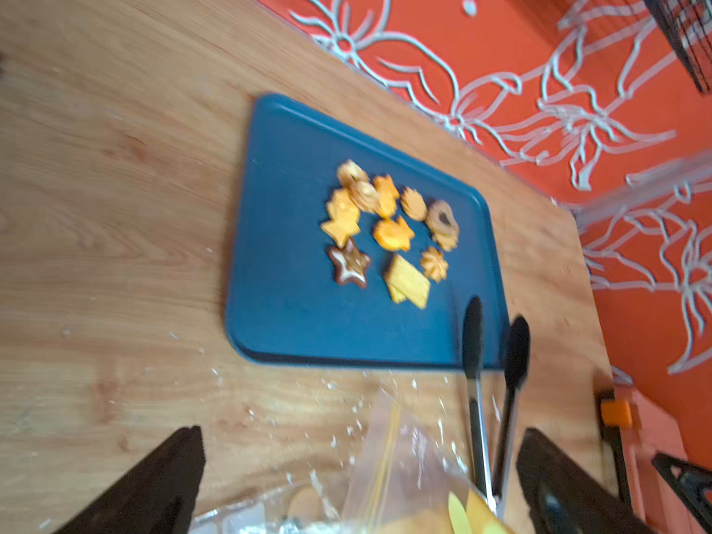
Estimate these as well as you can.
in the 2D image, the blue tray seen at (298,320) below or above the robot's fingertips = above
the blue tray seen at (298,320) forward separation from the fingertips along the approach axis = 17.0 centimeters
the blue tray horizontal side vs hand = left
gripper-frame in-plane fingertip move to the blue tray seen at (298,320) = left by 5.7 centimeters, down by 7.9 centimeters
